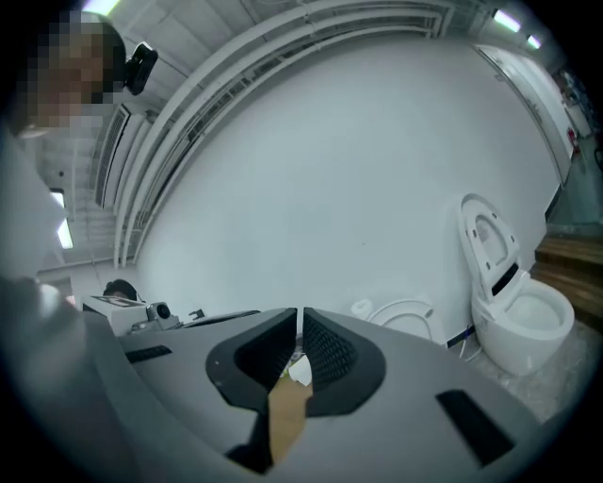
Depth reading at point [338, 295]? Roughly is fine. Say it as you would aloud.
eighty-three centimetres

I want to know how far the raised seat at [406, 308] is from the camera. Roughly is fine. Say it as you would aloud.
forty-five centimetres

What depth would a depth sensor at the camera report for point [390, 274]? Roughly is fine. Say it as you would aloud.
seventy-three centimetres

